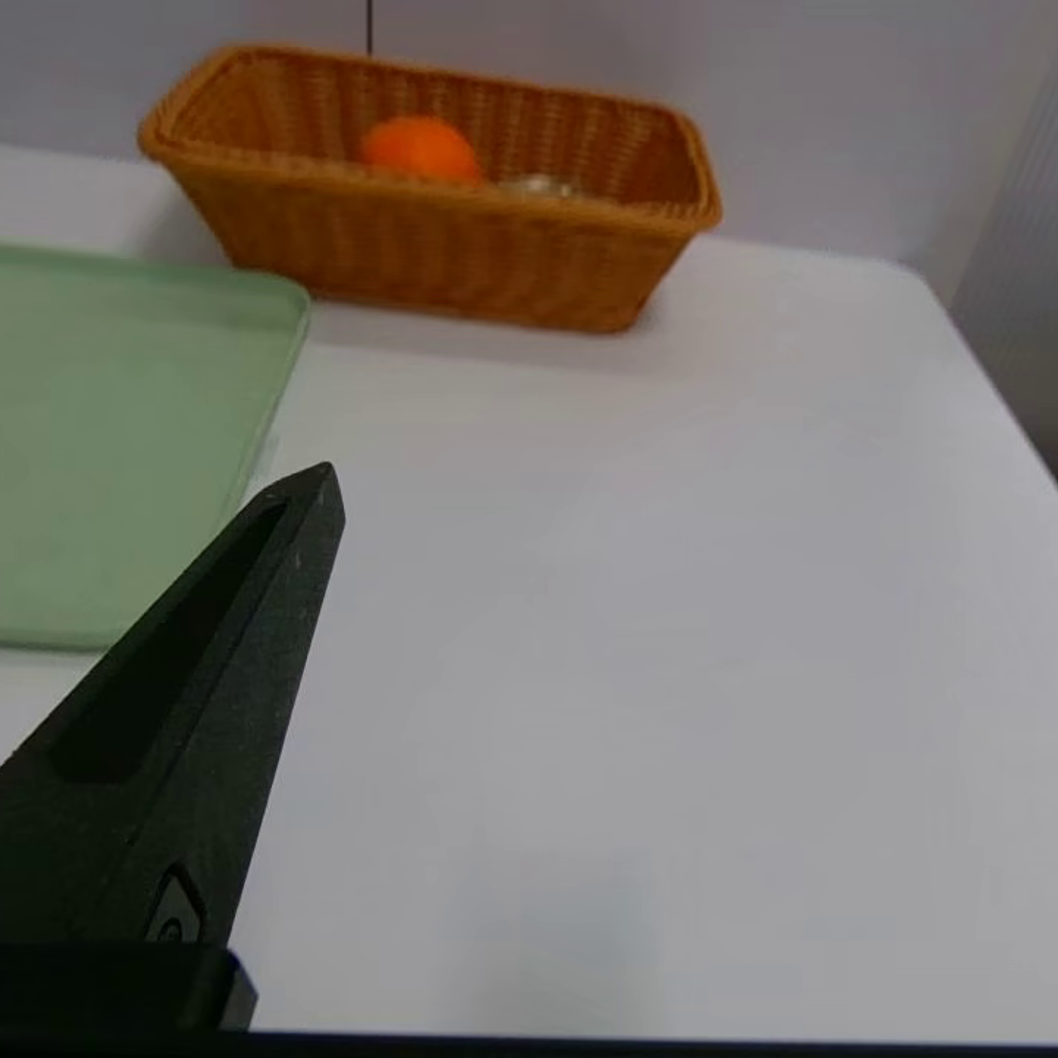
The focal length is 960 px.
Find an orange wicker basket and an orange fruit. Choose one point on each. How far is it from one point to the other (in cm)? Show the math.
Orange wicker basket: pixel (487, 252), depth ~ 49.9 cm
Orange fruit: pixel (409, 144), depth ~ 50.8 cm
Offset across the image ~ 7.4 cm
Depth offset = 50.8 - 49.9 = 0.9 cm
Straight-line distance = sqrt(offset across the image**2 + depth offset**2) = sqrt(7.4**2 + 0.9**2) = 7.5 cm
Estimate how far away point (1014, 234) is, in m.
1.526
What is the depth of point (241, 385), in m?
0.454
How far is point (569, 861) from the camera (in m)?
0.289
